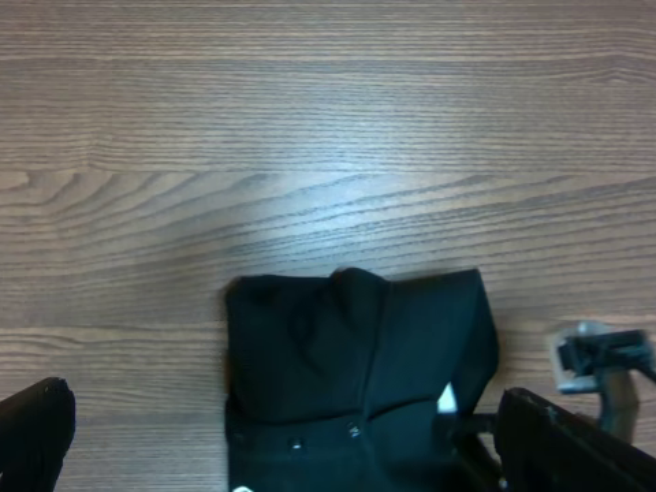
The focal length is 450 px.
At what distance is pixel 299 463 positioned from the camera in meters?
0.328

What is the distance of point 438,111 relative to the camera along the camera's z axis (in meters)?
0.376

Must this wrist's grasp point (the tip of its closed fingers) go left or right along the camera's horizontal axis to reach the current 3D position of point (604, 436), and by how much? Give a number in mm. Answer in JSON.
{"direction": "right", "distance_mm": 53}

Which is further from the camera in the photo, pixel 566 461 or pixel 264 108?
pixel 264 108

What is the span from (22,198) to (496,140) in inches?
15.25

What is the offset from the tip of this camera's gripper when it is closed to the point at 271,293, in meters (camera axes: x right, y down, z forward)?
(-0.035, 0.003, 0.251)

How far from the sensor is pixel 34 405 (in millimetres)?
77

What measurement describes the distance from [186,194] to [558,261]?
31.5 centimetres

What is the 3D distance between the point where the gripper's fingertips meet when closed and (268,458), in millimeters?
267

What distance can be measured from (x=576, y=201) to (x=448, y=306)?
0.155 m

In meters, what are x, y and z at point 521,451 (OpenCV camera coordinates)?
(0.037, 0.040, 0.090)

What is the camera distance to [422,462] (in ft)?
1.102

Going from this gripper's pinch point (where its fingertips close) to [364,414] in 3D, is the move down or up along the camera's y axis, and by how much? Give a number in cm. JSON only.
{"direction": "down", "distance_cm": 9.0}

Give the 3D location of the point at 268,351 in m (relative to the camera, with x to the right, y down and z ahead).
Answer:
(-0.045, 0.079, 0.330)

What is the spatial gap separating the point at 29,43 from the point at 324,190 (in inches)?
10.25

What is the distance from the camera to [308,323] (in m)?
0.335

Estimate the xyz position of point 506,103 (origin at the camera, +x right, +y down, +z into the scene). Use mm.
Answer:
(148, -120, 385)

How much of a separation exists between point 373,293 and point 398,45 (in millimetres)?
204

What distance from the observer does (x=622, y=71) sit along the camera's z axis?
0.400 m

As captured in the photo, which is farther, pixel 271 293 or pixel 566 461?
pixel 271 293

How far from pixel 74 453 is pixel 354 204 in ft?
0.987

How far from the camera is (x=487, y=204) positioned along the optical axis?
1.256ft

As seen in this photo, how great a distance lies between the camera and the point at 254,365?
0.330 m

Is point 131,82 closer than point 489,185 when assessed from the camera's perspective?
Yes

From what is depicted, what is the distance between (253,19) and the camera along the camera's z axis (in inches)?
13.88
